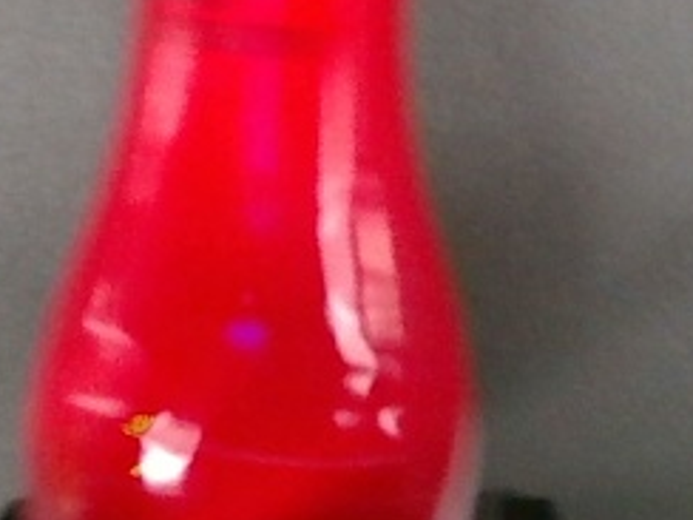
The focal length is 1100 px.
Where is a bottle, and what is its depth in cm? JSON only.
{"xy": [251, 439], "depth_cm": 11.5}
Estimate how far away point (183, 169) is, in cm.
11.9
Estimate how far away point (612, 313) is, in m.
0.147
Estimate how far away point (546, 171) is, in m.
0.143
